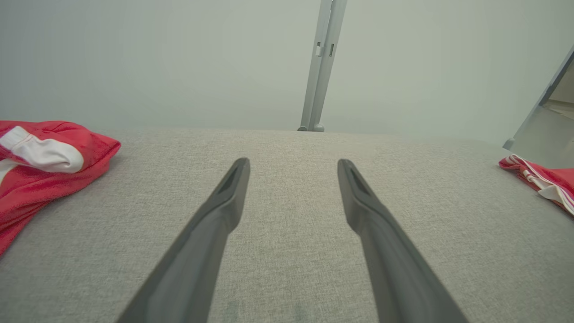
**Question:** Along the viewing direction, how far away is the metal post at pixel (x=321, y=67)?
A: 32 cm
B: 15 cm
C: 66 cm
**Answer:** C: 66 cm

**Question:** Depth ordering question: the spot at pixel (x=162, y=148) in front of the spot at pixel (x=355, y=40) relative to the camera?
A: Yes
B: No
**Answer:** A: Yes

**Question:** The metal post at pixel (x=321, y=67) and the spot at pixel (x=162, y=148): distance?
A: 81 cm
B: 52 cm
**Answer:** B: 52 cm

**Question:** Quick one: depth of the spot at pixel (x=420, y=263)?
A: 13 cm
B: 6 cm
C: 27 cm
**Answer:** B: 6 cm

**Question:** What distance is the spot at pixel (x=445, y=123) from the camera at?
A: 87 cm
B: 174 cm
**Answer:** A: 87 cm

